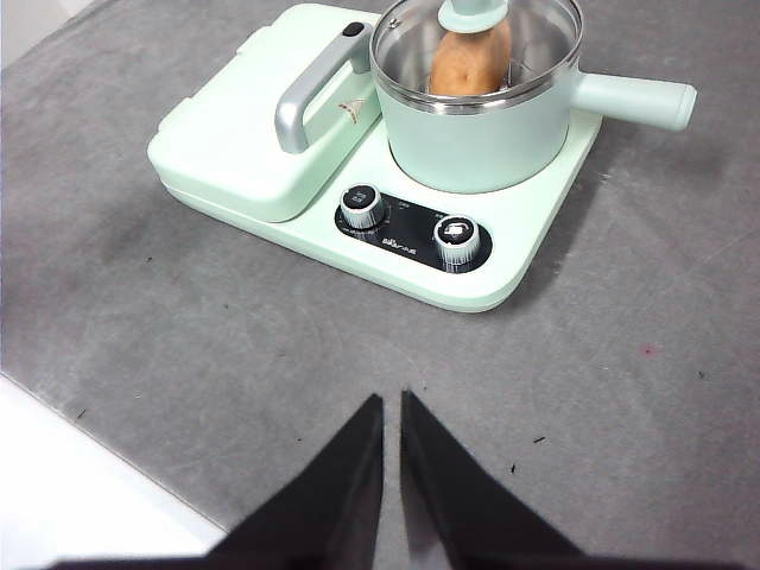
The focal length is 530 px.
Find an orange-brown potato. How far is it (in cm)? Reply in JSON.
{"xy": [470, 64], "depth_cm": 39.6}
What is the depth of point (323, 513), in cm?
7.5
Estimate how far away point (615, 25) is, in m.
0.606
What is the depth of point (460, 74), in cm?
39.7
